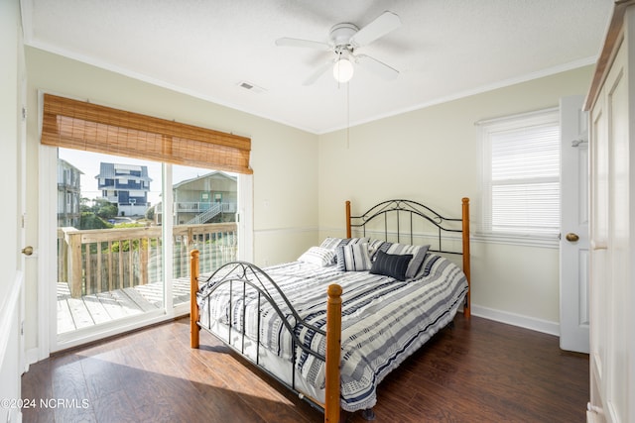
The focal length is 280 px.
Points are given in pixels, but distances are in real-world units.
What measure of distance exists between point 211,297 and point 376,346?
1419 mm

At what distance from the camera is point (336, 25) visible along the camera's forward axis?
197 cm

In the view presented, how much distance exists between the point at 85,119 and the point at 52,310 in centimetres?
163

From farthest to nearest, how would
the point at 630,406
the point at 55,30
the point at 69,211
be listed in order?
the point at 69,211, the point at 55,30, the point at 630,406

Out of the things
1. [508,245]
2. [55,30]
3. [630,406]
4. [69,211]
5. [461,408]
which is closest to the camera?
[630,406]

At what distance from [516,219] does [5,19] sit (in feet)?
12.8

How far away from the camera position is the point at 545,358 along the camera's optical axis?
7.44ft

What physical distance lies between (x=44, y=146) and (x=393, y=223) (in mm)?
3635

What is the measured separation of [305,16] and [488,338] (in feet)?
10.2

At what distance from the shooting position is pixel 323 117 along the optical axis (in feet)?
13.1

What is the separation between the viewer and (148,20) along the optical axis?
76.4 inches

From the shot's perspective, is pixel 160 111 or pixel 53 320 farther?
pixel 160 111

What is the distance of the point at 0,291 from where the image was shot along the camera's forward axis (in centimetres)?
104

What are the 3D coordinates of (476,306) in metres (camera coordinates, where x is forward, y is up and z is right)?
(3.13, -1.07, 1.78)

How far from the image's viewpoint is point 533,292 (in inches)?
110

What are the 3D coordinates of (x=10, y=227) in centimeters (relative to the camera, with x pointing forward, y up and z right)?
(131, -7, -144)

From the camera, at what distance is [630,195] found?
1.94 feet

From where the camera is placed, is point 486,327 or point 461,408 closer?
point 461,408

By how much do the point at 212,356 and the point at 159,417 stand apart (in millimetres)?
663

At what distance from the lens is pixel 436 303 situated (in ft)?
7.65

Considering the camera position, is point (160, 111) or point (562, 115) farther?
point (160, 111)

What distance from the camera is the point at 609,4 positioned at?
176 cm

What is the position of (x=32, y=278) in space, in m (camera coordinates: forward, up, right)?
(2.21, -0.53, -2.25)
